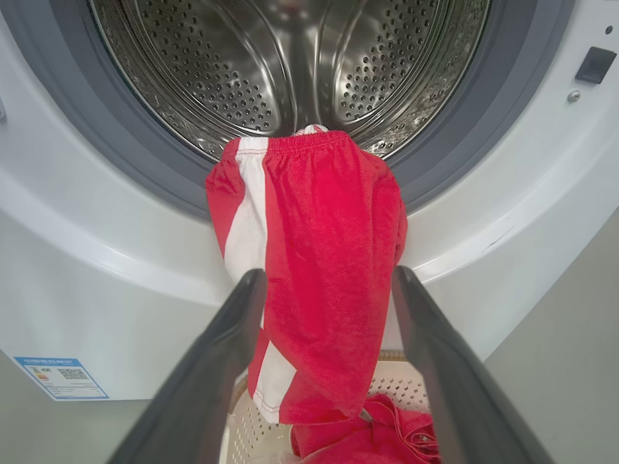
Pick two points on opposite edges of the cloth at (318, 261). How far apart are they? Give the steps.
True size ≈ 24.5 cm
Edge pixels: (292, 137), (351, 417)
Size in the image = sqrt((351 - 292)^2 + (417 - 137)^2) = 286 px
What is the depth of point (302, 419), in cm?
29.7
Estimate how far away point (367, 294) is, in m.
0.25
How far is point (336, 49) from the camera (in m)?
0.48
